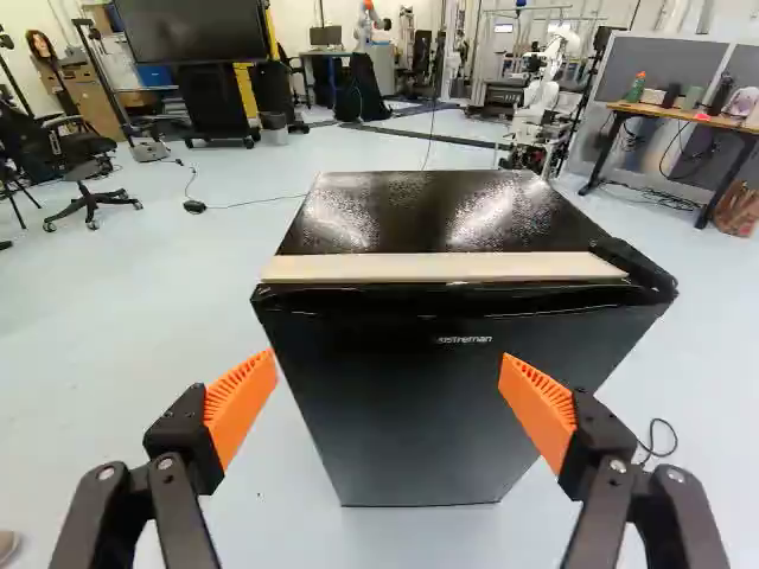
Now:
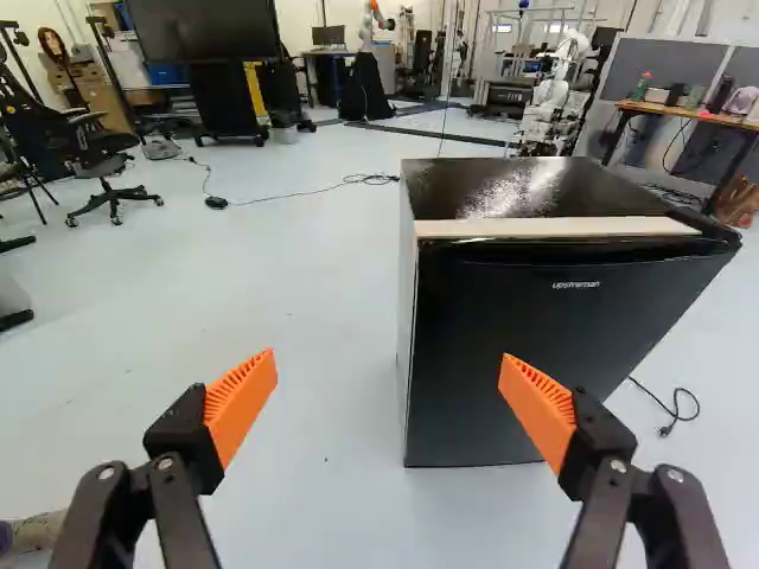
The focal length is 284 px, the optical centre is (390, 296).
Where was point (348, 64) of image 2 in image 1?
[345, 65]
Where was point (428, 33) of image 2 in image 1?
[428, 33]
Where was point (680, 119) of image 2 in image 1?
[677, 121]
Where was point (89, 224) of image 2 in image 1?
[67, 229]
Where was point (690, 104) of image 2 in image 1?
[687, 106]
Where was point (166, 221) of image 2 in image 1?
[144, 225]
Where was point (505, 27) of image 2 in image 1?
[507, 27]
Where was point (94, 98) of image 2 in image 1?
[85, 100]
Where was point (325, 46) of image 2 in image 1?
[323, 47]
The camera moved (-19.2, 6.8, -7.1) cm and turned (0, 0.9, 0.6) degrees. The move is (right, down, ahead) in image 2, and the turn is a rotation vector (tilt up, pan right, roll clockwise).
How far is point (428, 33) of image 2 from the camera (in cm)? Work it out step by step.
Same point in image 1: (428, 33)
Lens distortion: small
Without the rotation = (428, 33) rotated by (0, -0.9, -0.6) degrees = (421, 33)
Disparity in x = 421 - 428 = -7 px, too small to triangulate
Depth ~ 613.4 cm
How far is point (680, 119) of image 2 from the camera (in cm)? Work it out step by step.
Same point in image 1: (677, 121)
Lens distortion: too large to triangulate
Depth ~ 242.3 cm
